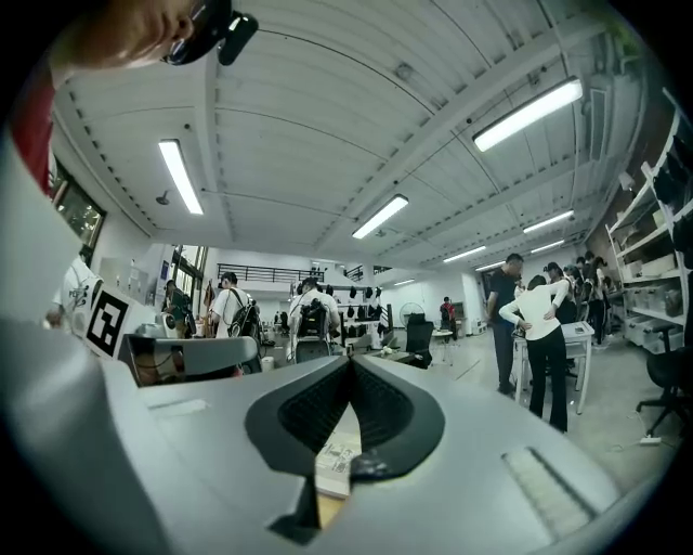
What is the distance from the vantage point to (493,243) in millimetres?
3286

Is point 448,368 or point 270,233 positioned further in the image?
point 270,233

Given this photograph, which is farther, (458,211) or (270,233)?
(270,233)

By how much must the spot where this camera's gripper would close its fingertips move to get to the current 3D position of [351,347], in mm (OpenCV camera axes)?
(64, 1292, 2745)

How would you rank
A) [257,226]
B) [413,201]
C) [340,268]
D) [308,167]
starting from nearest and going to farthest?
1. [308,167]
2. [413,201]
3. [257,226]
4. [340,268]

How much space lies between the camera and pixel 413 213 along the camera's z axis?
2.65 m

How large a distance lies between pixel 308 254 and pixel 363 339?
89.85 inches

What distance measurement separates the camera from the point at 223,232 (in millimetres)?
2754

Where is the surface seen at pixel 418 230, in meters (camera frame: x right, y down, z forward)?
(1.493, -0.939, 3.243)

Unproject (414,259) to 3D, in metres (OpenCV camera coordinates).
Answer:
(1.995, -0.451, 4.717)

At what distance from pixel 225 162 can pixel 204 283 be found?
6.91m

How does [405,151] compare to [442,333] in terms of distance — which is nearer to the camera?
[405,151]

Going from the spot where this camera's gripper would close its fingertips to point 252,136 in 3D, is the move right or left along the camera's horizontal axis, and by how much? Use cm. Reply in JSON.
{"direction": "left", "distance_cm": 91.9}

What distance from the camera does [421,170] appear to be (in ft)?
5.68

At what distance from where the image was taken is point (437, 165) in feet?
5.31

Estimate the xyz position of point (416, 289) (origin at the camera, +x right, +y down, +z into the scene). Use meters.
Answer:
(2.242, 0.510, 5.117)

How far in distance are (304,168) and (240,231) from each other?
2076 millimetres

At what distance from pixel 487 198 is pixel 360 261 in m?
3.10

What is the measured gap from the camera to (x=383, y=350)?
199.0cm

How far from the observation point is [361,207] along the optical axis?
2.22m

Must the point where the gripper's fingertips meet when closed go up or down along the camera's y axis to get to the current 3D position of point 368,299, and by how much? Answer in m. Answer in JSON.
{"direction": "down", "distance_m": 0.512}

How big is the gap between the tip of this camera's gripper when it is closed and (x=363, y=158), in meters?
2.02

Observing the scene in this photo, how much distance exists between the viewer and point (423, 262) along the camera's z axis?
4.65 m

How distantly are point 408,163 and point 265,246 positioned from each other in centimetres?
327.4

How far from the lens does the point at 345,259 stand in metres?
4.13

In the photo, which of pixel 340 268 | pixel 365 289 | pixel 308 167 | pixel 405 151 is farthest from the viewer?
pixel 340 268

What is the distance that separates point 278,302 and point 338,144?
19.767ft
